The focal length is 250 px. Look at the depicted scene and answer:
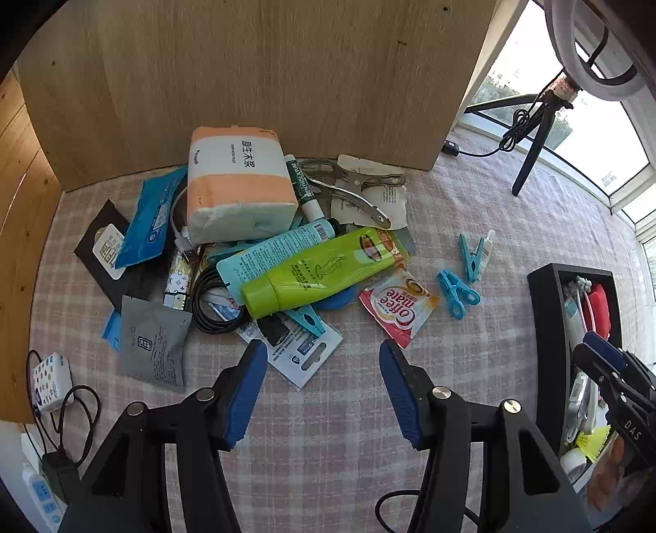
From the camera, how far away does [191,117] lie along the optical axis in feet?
0.645

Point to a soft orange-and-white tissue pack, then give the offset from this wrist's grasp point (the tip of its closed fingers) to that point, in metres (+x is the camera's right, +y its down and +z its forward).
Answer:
(238, 193), offset (-0.060, -0.093, 0.032)

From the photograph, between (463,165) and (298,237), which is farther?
(463,165)

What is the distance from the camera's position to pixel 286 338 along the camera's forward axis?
19.6cm

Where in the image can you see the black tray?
(545, 328)

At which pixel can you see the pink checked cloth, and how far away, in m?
[328, 451], 0.179 m

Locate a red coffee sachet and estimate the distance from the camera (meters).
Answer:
(396, 308), 0.217 meters

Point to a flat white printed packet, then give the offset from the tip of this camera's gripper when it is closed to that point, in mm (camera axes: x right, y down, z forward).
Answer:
[304,349], offset (-16, 23, 67)

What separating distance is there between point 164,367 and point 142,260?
0.094m

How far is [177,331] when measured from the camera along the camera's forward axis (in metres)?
0.178

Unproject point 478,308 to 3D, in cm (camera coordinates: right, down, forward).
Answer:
(16.9, 3.4, 23.8)

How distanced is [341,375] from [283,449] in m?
0.083

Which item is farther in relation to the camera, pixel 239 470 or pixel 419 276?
pixel 419 276

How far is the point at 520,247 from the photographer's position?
277mm

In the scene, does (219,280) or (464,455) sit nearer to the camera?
(464,455)

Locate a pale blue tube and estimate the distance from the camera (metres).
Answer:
(271, 252), 0.188 metres

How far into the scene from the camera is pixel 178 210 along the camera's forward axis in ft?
0.677

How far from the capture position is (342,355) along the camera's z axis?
207 millimetres

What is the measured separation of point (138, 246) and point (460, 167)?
15.77 inches

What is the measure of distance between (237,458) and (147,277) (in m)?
0.182

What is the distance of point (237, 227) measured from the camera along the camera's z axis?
0.177 metres

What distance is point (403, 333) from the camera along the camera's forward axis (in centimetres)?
21.1

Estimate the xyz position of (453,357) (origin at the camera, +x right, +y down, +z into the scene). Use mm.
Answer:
(128, 80, 218)
